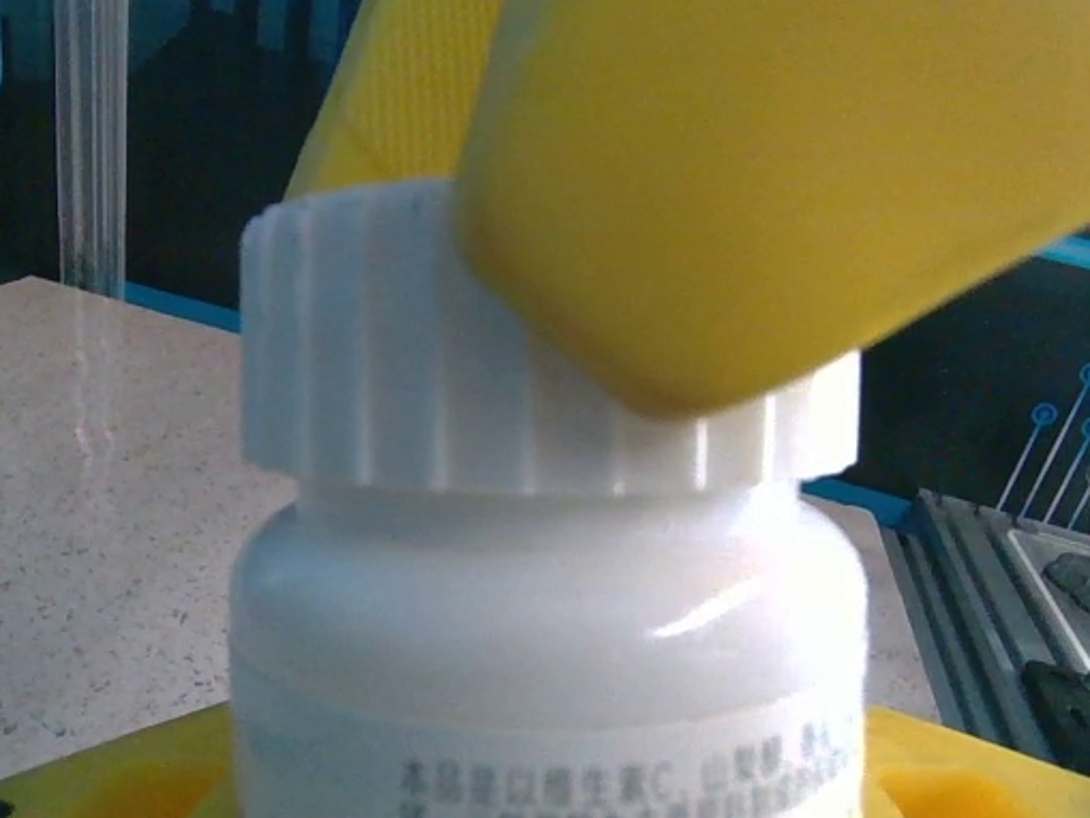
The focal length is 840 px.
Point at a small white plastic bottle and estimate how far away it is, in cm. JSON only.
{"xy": [549, 632], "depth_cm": 4.6}
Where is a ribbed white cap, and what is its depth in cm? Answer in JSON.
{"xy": [392, 375], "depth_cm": 4.7}
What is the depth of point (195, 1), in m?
0.645
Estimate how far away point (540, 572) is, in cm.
4.8
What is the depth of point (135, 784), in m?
0.070
